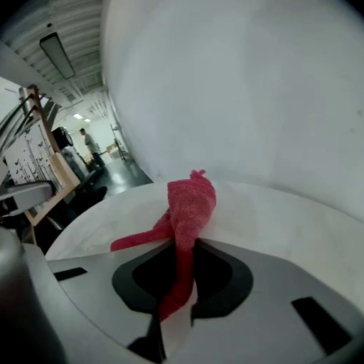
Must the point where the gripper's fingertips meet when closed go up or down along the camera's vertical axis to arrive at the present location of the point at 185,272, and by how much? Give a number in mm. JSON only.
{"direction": "down", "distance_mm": 29}

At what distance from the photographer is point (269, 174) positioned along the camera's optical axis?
0.173 metres

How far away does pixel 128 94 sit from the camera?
635 millimetres

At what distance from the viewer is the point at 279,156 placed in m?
0.144

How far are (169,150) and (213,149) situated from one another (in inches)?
11.54

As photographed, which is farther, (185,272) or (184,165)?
(184,165)

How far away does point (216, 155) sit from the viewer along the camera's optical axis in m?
0.278

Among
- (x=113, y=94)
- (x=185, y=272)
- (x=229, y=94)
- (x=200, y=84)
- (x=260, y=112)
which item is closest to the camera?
(x=185, y=272)

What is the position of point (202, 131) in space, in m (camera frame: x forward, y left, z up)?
(0.276, -0.055, 0.138)

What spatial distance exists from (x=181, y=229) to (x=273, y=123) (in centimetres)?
20.7

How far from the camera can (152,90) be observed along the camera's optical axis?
368mm

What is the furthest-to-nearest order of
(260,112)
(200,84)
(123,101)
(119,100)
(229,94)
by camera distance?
1. (119,100)
2. (123,101)
3. (200,84)
4. (229,94)
5. (260,112)

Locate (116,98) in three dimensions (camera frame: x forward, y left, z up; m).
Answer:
(1.055, 0.848, 1.062)

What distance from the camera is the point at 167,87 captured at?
289mm

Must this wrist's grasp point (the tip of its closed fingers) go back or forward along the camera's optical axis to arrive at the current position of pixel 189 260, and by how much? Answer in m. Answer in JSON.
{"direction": "back", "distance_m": 0.022}

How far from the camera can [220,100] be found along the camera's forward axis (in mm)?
185

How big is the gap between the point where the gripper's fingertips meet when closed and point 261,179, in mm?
201

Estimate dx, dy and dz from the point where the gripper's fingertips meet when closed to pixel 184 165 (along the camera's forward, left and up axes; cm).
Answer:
(35.5, -0.9, 12.7)

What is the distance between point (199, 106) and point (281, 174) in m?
0.242

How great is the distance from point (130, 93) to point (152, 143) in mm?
418

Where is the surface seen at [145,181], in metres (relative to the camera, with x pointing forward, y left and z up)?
(1.626, 0.568, 0.006)

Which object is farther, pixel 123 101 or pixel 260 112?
pixel 123 101

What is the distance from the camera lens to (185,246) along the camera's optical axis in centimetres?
8.8

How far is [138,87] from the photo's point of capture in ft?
1.482

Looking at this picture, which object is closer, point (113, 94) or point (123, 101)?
point (123, 101)

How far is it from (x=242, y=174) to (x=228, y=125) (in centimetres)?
11.8

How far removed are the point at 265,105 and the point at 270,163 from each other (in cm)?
10.3
